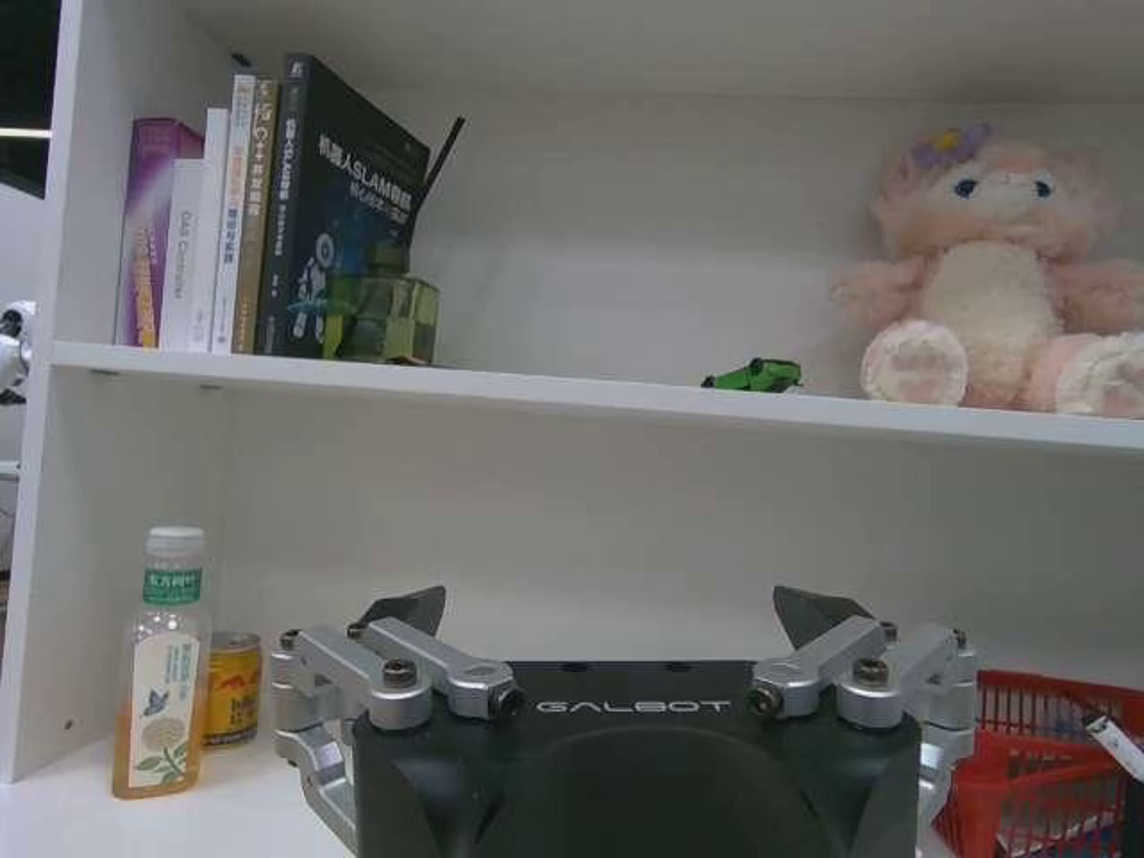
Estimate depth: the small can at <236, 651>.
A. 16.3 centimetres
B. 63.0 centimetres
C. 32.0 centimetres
B
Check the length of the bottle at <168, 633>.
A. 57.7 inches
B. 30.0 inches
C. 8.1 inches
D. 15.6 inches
C
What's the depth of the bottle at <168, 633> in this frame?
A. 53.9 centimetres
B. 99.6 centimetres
A
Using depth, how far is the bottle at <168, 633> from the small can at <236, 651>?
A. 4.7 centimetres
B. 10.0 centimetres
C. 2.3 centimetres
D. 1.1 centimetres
B
